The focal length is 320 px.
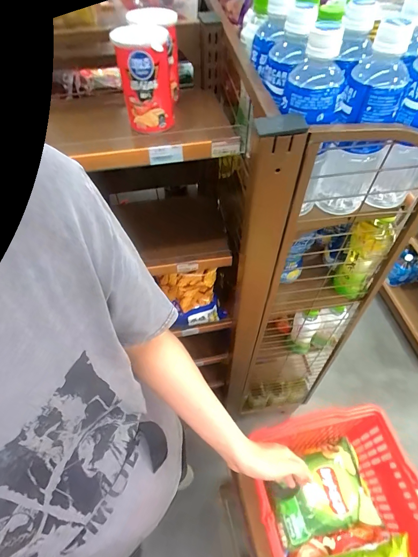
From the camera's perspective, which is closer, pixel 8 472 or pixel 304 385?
pixel 8 472

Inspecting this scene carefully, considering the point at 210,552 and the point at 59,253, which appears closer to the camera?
the point at 59,253

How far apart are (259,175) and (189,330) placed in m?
0.482

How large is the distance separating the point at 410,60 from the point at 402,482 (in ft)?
2.367

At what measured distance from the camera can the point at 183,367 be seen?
1.595 ft

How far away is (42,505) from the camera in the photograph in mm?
306

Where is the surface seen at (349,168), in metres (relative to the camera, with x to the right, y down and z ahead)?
(0.192, -0.150, 0.437)

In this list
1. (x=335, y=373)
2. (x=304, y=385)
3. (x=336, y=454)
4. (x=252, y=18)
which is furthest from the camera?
(x=335, y=373)

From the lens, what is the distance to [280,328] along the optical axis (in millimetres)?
746

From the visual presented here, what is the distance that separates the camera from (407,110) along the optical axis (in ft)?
1.269

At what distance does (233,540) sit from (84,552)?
4.194 feet

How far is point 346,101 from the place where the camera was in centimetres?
37.7

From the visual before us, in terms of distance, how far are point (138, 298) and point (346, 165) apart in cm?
32.5

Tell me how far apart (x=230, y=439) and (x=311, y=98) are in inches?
18.61

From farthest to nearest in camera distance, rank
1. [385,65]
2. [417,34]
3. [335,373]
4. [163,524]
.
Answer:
[335,373] > [163,524] > [417,34] > [385,65]

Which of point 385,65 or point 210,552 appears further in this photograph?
point 210,552

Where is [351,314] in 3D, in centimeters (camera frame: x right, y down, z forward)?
(33.2, 8.3, 74.9)

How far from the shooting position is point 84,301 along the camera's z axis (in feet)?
0.868

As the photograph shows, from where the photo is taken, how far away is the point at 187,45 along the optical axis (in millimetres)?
550

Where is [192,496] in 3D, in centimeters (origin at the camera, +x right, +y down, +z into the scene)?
(-7.8, 104.6, 153.9)

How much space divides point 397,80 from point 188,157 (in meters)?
0.275

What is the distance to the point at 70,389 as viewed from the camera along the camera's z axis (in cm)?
27.6

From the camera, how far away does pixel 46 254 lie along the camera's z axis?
236mm
